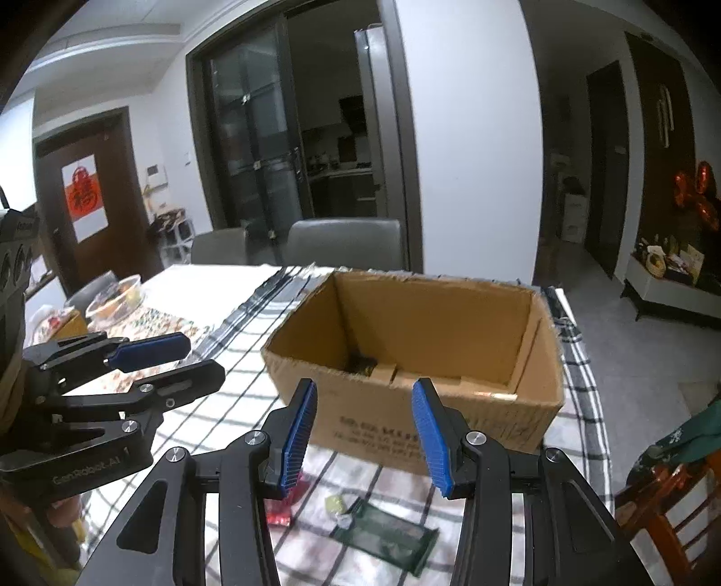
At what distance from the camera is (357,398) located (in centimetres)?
19.4

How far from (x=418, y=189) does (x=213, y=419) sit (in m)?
1.255

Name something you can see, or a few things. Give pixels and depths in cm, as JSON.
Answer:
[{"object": "dark green packet", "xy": [387, 539], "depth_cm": 18.7}, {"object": "small pale candy", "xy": [335, 502], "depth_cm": 22.4}]

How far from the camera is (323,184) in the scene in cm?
330.7

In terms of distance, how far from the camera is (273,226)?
5.905 ft

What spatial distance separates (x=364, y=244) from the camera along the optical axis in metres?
0.714

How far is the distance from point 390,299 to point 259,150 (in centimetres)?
171.4

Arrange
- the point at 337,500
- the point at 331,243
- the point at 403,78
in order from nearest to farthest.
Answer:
the point at 337,500, the point at 331,243, the point at 403,78

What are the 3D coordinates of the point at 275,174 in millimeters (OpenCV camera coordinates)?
(-573, -868, 1560)

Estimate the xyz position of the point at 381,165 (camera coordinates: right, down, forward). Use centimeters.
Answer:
(9.9, -84.1, 145.9)

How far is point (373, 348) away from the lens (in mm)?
367

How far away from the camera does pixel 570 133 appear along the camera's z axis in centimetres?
203.7

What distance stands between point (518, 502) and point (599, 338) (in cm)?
170.1

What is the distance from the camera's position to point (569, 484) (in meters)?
0.052

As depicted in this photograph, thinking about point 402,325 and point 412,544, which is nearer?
point 412,544

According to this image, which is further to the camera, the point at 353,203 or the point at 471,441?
the point at 353,203

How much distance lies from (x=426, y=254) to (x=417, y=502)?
1.308 meters

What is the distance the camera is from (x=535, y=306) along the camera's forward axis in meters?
0.235
